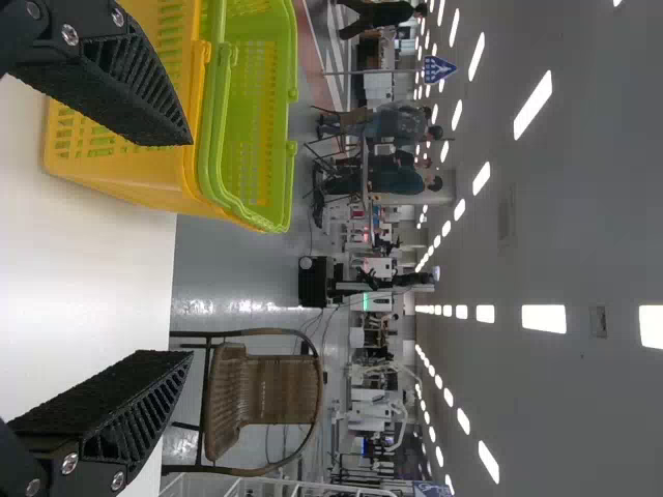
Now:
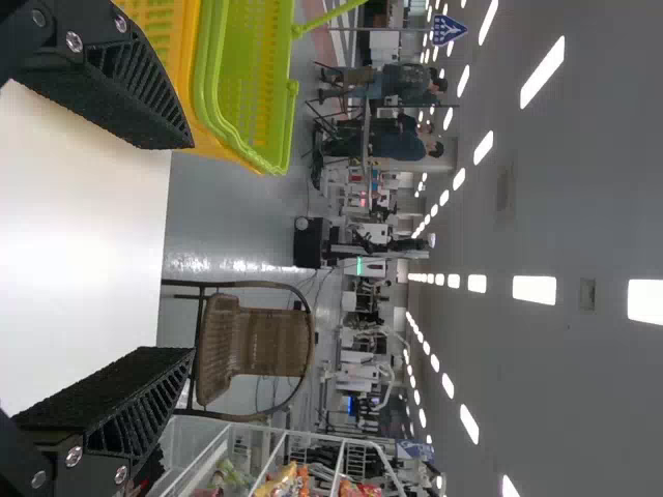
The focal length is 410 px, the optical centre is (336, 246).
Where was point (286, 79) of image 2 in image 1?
[285, 140]
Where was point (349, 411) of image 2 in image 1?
[363, 453]
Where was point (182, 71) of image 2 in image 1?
[188, 153]
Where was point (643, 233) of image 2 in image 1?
[649, 257]
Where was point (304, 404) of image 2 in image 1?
[315, 448]
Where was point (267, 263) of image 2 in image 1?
[273, 305]
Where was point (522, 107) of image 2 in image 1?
[516, 138]
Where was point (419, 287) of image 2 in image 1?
[426, 319]
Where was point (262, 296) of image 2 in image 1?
[269, 339]
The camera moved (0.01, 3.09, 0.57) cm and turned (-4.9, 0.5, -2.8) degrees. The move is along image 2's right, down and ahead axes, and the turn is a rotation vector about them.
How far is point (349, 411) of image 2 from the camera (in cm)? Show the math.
In image 1: (363, 453)
Lens distortion: small
Without the rotation = (363, 453) rotated by (4.9, -0.5, 2.8) degrees = (350, 412)
Parallax in x = 350 − 349 = 1 px, too small to triangulate
Estimated depth ≈ 790.7 cm
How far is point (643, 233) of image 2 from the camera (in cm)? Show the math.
In image 1: (649, 257)
Lens distortion: small
Without the rotation = (649, 257) rotated by (4.9, -0.5, 2.8) degrees = (643, 237)
Parallax in y = 237 − 233 = 4 px, too small to triangulate
Estimated depth ≈ 268.4 cm
